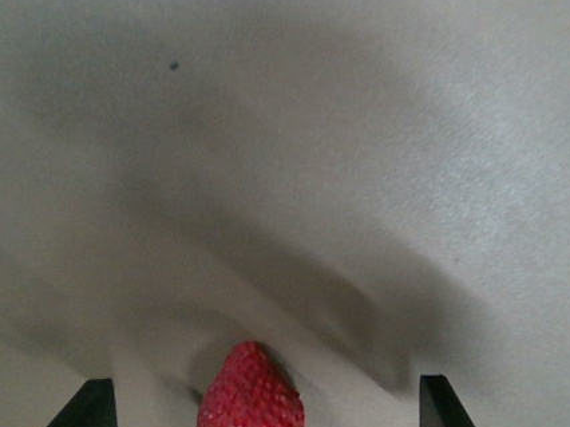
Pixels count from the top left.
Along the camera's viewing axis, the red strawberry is 140 millimetres out.
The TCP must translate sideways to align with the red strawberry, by 4 millimetres to the left.
